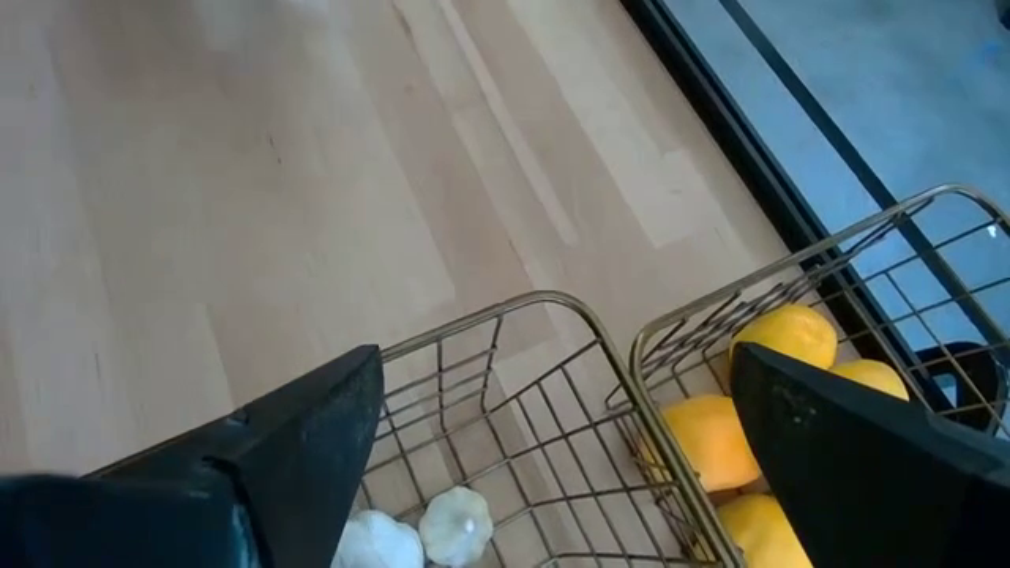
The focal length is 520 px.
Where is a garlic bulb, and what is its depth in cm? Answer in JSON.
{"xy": [458, 526], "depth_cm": 25.8}
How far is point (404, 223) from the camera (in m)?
0.340
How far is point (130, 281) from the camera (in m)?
0.298
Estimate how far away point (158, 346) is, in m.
0.287
